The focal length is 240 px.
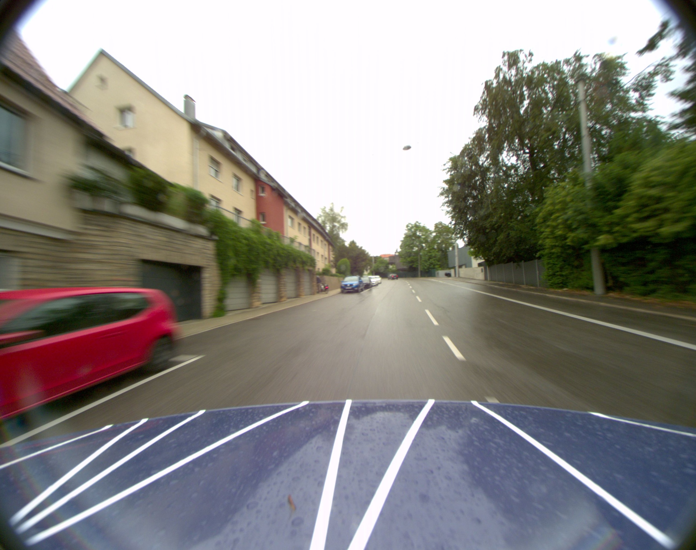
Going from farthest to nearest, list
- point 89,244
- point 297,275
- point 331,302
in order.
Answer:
point 297,275
point 331,302
point 89,244

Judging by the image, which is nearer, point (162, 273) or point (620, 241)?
point (162, 273)

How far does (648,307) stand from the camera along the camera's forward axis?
8.12m

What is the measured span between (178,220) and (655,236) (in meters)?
15.6

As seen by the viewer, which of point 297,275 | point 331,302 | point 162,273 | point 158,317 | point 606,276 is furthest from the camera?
point 297,275

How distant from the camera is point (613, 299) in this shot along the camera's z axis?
990cm

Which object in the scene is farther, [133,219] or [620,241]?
[620,241]

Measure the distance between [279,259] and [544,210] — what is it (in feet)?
48.5

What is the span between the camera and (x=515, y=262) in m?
19.8

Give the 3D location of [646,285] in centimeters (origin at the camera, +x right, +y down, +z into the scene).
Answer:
(1117, 31, 917)

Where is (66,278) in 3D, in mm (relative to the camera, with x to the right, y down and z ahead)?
(-6896, 21, 5968)

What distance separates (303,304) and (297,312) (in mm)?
3198

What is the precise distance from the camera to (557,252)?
11.9m

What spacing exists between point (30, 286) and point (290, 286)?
12171 millimetres

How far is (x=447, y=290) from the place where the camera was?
781 inches

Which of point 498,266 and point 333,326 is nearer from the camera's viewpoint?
point 333,326

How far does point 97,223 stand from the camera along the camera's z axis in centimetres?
636

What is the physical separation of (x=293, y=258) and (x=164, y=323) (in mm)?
12123

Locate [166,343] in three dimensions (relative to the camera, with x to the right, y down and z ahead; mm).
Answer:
(-3192, 1152, 4268)

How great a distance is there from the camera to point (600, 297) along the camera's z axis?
34.4 ft

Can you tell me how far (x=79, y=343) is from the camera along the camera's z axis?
3009mm

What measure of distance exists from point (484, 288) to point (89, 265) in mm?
21355

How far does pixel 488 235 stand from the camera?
59.7ft
